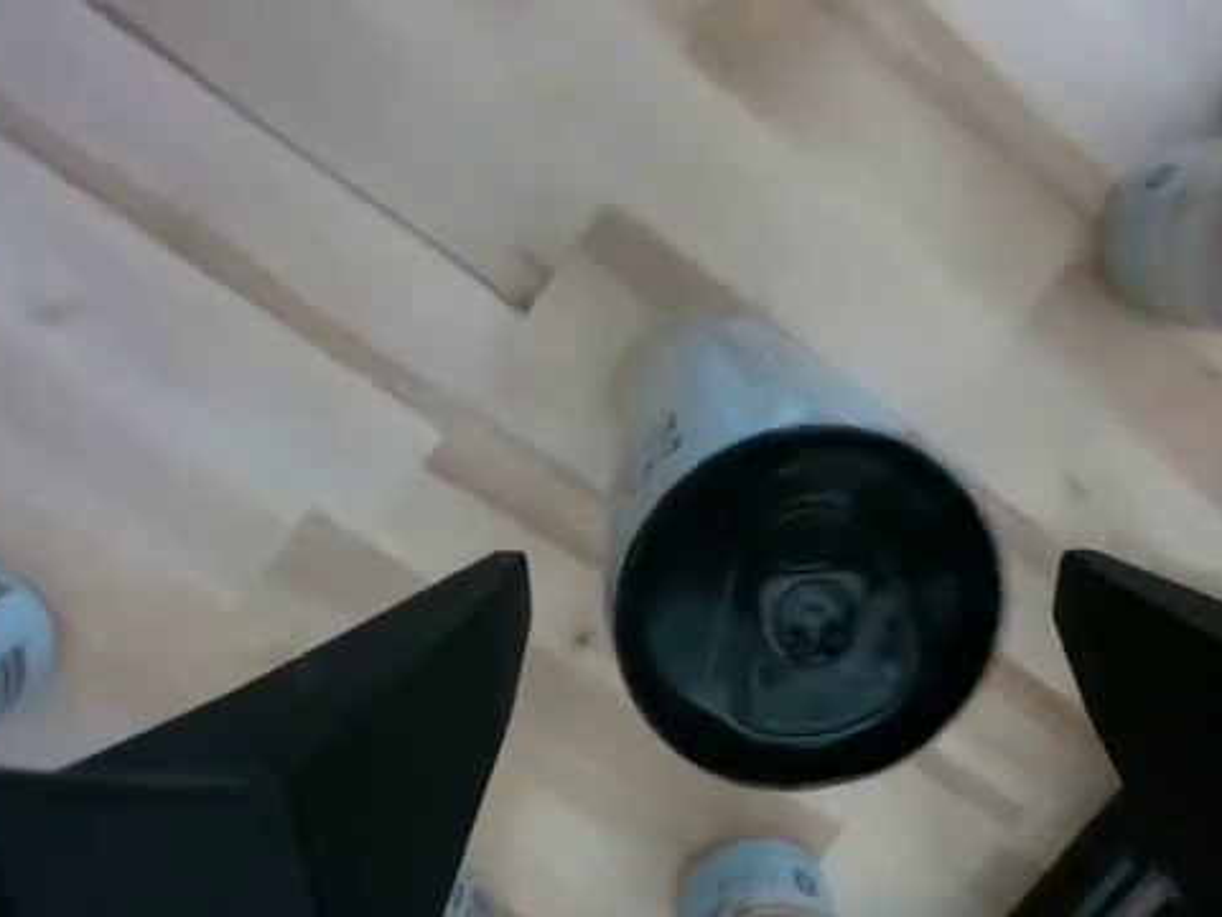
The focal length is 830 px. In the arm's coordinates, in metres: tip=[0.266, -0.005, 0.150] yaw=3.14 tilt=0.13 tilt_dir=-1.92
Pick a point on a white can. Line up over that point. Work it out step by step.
White can: at (757, 880)
Spot straight below the gripper: (805, 567)
Error right in the picture ≈ 0.003 m
Error up in the picture ≈ -0.164 m
Picture right, in the arm's axes = (cos(yaw), sin(yaw)) = (cos(3.14), sin(3.14)) = (-1.000, 0.002)
Picture up, in the arm's axes = (-sin(yaw), cos(yaw)) = (-0.002, -1.000)
Move = error right · picture right + error up · picture up = 0.003 · (-1.000, 0.002) + (-0.164) · (-0.002, -1.000) = (-0.003, 0.164) m
Target = tip + move = (0.266, -0.005) + (-0.003, 0.164) = (0.263, 0.159) m
Length of the move = √((-0.003)² + 0.164²) = 0.164 m
Lined up to begin with (within 0.02 m)? 0.164 ≥ 0.02, so no
